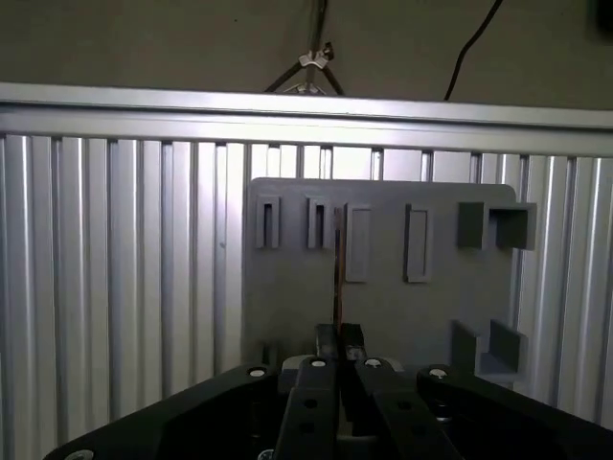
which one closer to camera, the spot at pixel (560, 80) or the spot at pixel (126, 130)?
spot at pixel (126, 130)
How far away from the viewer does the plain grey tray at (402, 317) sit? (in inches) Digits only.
11.5
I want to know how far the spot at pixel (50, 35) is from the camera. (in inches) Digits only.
39.1
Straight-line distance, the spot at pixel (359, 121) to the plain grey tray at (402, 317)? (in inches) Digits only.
6.1
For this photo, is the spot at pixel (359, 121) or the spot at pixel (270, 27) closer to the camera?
spot at pixel (359, 121)
